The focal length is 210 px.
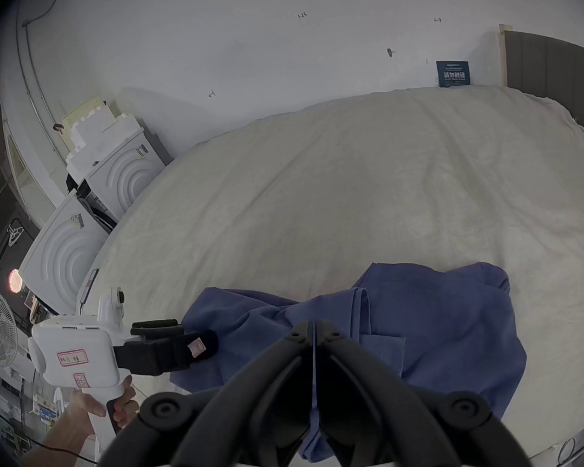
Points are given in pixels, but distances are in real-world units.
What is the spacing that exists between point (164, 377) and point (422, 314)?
364mm

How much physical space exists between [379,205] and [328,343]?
266 mm

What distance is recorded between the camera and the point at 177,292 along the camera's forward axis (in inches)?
13.74

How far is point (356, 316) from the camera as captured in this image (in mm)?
177

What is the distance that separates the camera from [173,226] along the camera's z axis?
0.528 meters

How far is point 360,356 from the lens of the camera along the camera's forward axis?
68 mm

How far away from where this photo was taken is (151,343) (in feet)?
0.570

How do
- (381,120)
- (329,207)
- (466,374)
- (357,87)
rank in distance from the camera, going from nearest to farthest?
(466,374) < (329,207) < (381,120) < (357,87)

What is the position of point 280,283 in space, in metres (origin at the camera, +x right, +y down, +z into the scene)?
(-0.015, 0.066, 0.279)

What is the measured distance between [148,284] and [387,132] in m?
0.658

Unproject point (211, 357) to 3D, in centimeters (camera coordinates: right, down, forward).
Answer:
(-10.2, 14.9, 22.1)

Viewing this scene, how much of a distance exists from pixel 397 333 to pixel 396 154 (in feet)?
1.119

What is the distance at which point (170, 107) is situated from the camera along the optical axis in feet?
3.731

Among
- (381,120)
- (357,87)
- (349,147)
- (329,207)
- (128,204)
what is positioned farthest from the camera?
(128,204)

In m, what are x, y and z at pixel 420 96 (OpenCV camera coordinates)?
(0.450, -0.500, 0.566)

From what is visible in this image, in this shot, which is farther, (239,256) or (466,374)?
(239,256)

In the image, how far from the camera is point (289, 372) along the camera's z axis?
0.217 feet

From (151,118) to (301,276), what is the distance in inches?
66.46

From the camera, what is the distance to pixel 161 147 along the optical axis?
1.403 m

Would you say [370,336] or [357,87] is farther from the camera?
[357,87]

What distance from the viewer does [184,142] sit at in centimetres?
133.5

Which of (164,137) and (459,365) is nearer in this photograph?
(459,365)

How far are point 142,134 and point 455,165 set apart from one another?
172.0cm
